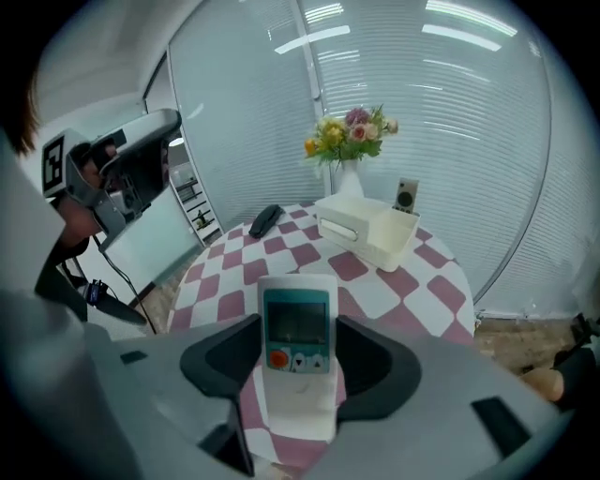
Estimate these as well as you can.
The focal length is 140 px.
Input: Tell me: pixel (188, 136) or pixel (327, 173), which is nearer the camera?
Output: pixel (327, 173)
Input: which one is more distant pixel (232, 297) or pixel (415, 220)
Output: pixel (232, 297)
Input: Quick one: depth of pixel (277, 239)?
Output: about 455 millimeters
